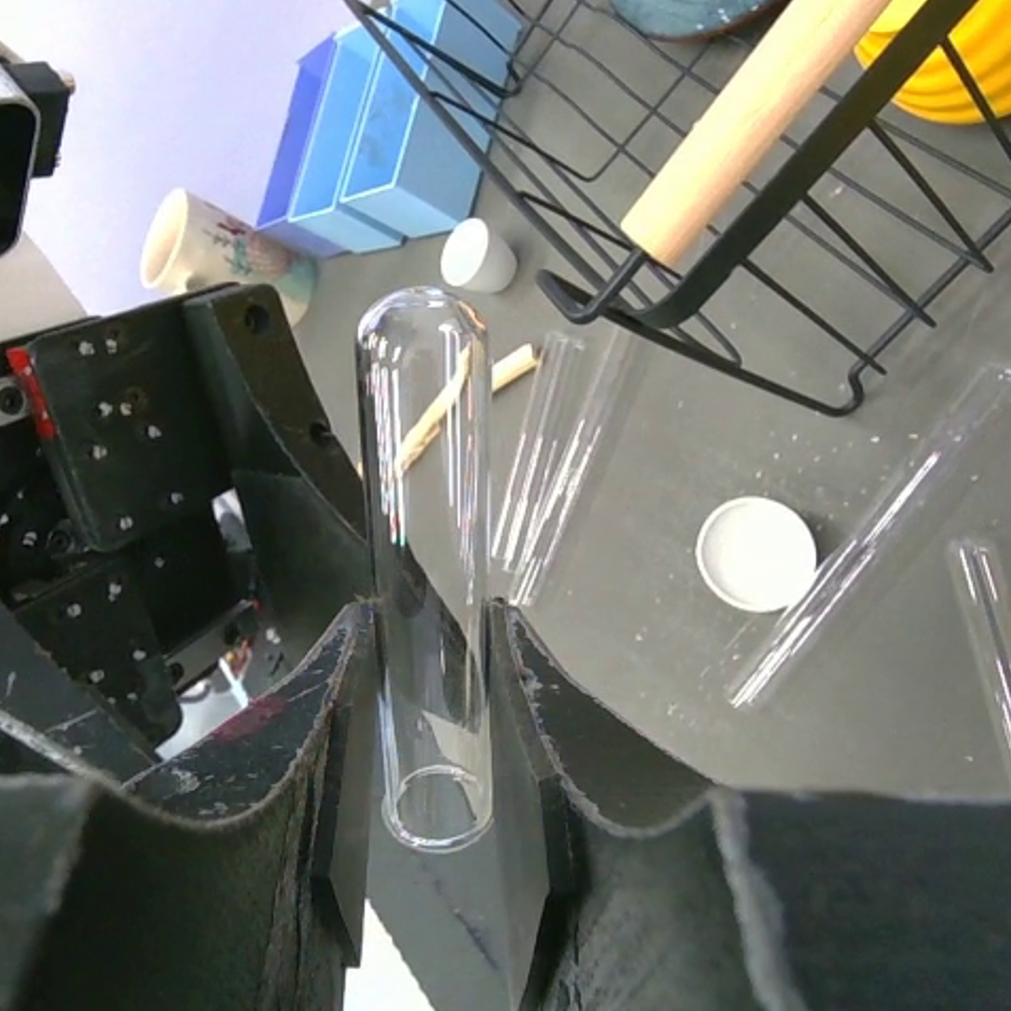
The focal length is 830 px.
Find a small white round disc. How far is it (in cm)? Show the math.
Position in the image: (753, 545)
Edge pixels: (715, 512), (799, 596)
Size in pixels = sqrt((799 - 715)^2 + (596 - 512)^2) = 119 px
True size: about 5.2 cm
Distance = focal length * true size / size in pixels = 830 * 5.2 / 119 = 36.3 cm
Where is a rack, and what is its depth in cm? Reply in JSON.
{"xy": [895, 204], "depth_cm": 37.1}
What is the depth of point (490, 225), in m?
0.605
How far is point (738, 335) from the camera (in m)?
0.424
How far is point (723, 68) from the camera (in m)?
0.460
